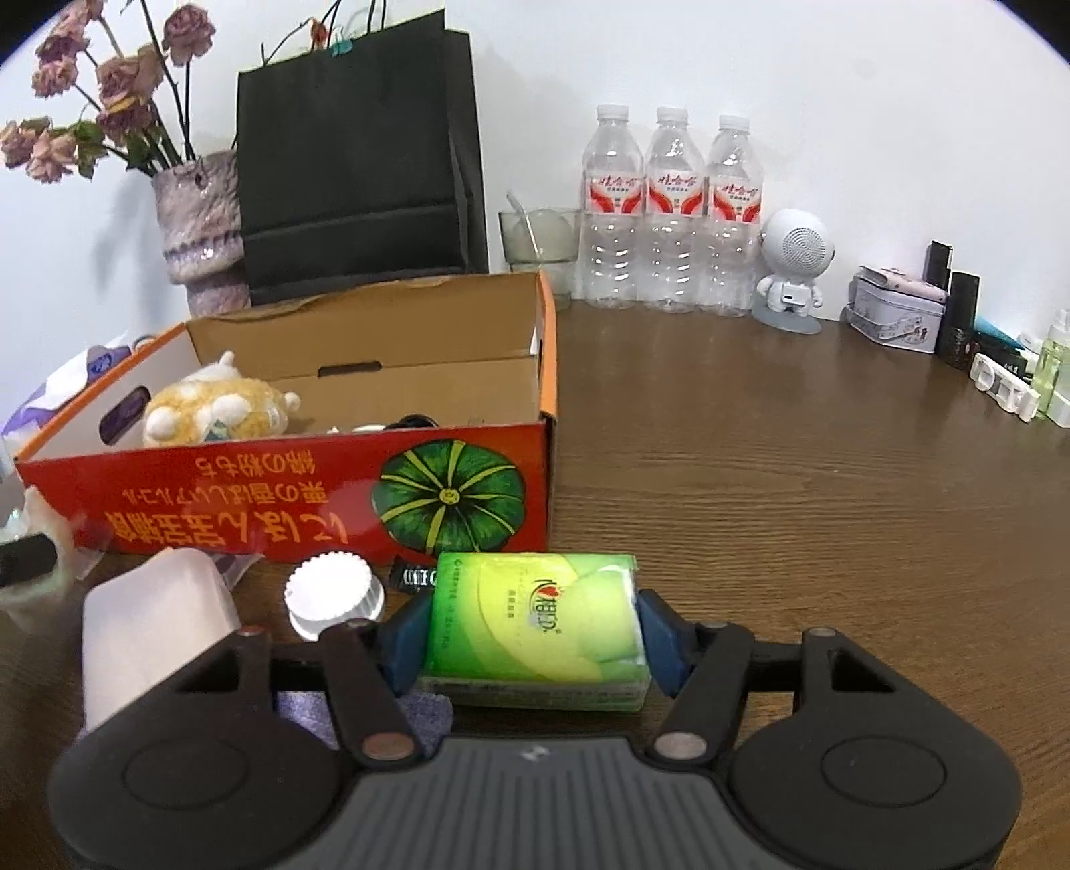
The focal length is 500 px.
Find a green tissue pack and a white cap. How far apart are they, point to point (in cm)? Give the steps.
Green tissue pack: pixel (525, 630), depth ≈ 12.8 cm
White cap: pixel (336, 587), depth ≈ 18.1 cm
Difference in the image plane ≈ 7.6 cm
Depth difference = 18.1 - 12.8 = 5.3 cm
Distance = sqrt(difference in the image plane^2 + depth difference^2) = sqrt(7.6^2 + 5.3^2) = 9.3 cm
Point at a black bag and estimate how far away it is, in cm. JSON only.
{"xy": [358, 146], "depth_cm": 37.7}
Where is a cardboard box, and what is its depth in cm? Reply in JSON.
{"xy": [462, 351], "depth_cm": 38.5}
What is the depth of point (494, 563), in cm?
14.3
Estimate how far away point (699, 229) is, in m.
0.449
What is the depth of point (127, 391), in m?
0.287
